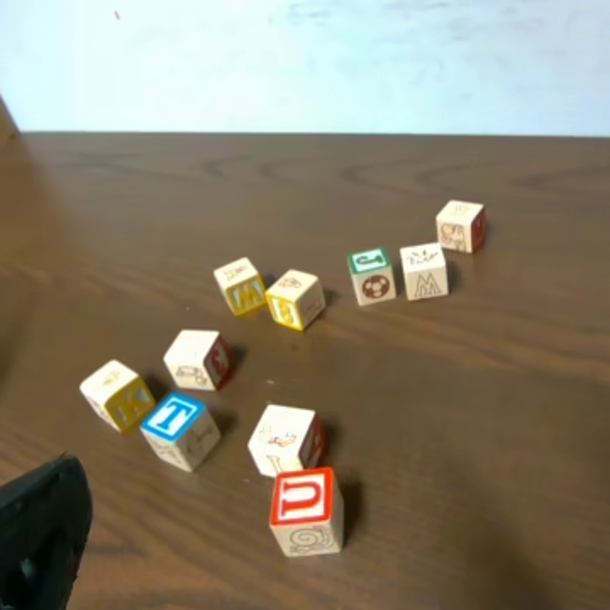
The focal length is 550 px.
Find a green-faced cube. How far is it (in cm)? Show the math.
Position in the image: (370, 263)
Edges: (367, 252), (377, 302)
Span in the image = √((377 - 367)² + (302 - 252)²) = 51 px
Physical span ≈ 3.8 cm
Distance from the camera = focal length × physical span / span in the image = 550 × 3.8 / 51 = 41.0 cm
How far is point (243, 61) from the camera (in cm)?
68.6
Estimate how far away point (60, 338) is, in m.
0.45
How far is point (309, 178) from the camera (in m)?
0.60
